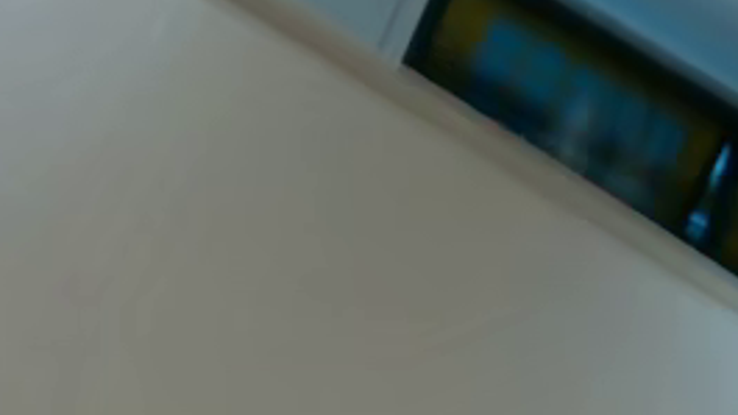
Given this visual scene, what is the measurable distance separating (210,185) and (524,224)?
271 millimetres

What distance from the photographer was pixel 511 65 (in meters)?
1.824

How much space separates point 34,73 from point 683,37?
1.326 meters

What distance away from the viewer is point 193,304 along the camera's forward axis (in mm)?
677

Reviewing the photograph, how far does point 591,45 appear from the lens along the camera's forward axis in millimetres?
1871

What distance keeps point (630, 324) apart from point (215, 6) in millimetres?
447

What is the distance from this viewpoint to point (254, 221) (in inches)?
27.72

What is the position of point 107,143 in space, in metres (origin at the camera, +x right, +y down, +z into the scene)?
(-0.191, -0.046, 0.678)

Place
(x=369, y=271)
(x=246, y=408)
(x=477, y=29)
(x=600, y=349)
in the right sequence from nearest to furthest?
(x=246, y=408)
(x=369, y=271)
(x=600, y=349)
(x=477, y=29)

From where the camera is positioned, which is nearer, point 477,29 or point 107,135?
point 107,135

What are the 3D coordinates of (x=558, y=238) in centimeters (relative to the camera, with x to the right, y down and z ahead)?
(16.7, 2.8, 79.1)

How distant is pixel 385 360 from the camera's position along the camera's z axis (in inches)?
28.30

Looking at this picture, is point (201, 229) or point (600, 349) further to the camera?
point (600, 349)

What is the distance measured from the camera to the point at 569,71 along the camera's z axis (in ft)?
6.069

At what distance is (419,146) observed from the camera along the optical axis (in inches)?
29.99

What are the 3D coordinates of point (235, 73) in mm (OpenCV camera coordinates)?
(-103, -103, 720)

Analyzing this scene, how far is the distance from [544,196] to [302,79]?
0.234 metres

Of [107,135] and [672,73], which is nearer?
[107,135]

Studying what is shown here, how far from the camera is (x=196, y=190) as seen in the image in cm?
69.3

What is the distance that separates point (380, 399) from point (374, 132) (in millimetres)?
217

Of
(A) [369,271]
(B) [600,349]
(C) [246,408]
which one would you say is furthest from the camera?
(B) [600,349]

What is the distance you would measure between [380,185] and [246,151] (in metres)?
0.111

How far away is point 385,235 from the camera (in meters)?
0.737
